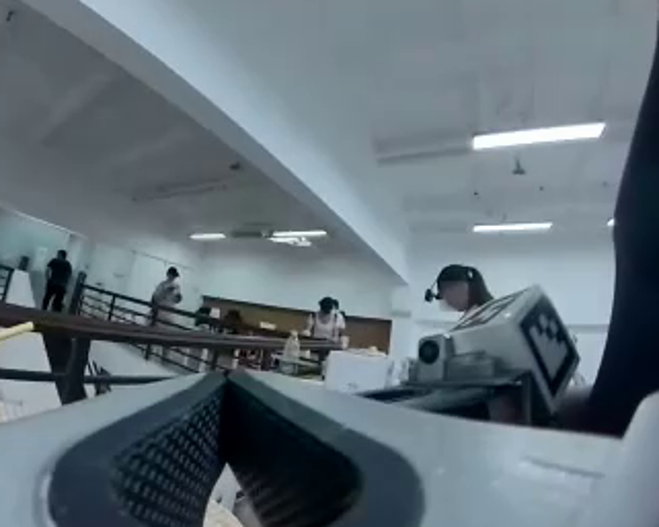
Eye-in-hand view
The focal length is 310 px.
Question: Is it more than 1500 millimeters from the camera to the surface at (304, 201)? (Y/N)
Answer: Y

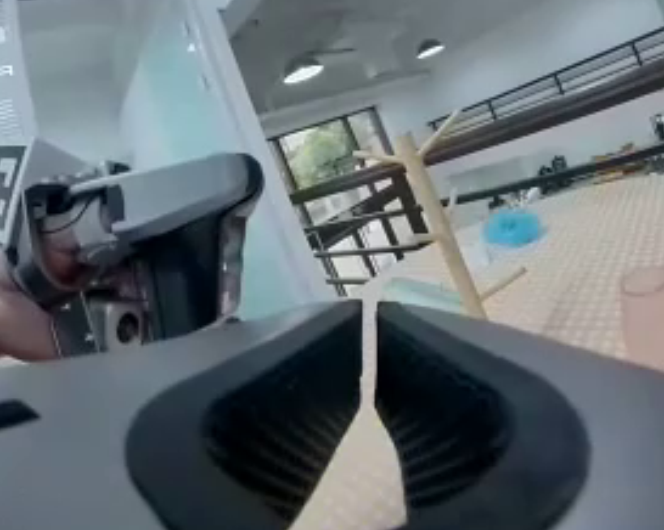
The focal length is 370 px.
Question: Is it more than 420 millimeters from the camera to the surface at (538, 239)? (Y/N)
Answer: Y

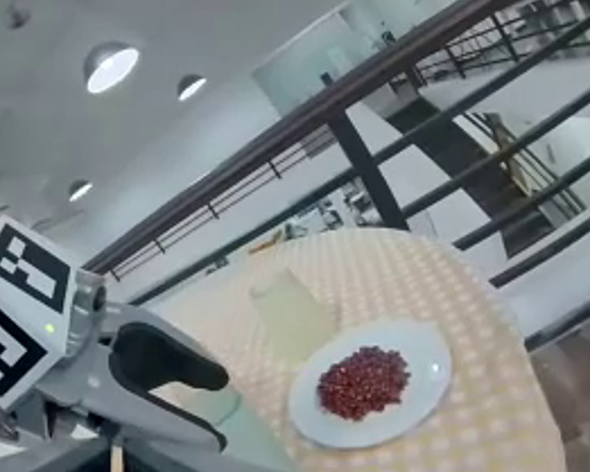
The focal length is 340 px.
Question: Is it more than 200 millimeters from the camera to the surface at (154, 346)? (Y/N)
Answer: Y

